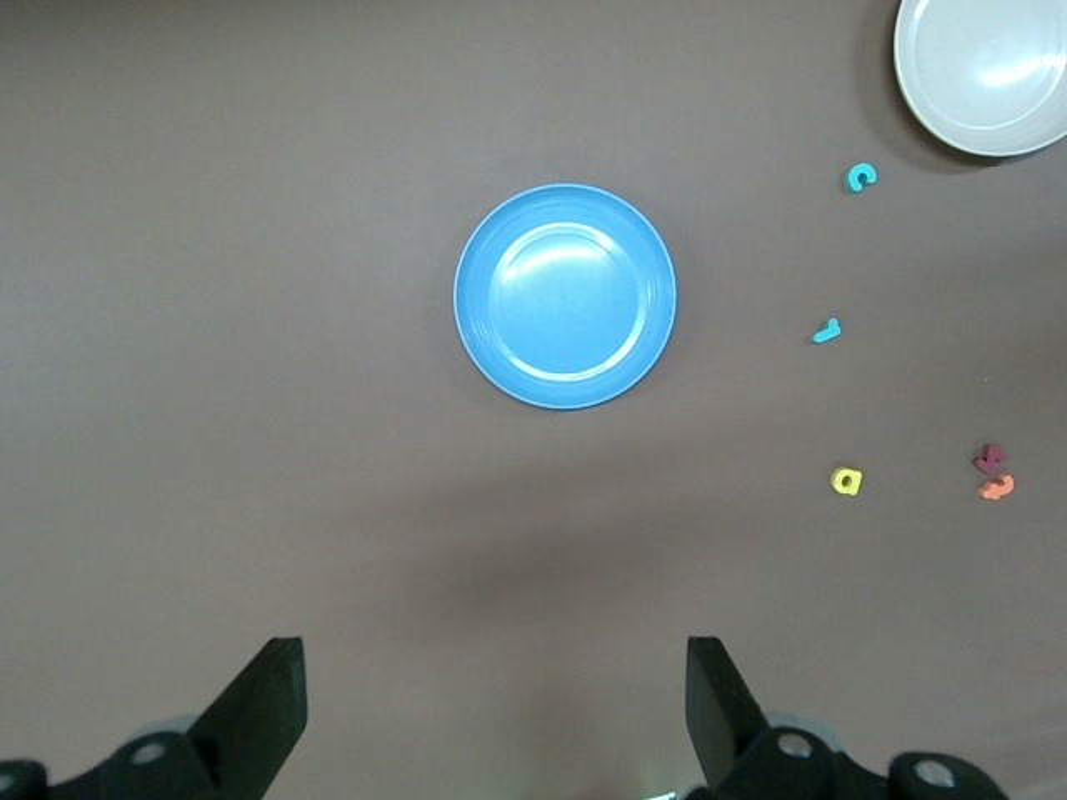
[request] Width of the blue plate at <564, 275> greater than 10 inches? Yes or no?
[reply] no
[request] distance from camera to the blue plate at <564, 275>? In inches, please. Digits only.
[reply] 23.1
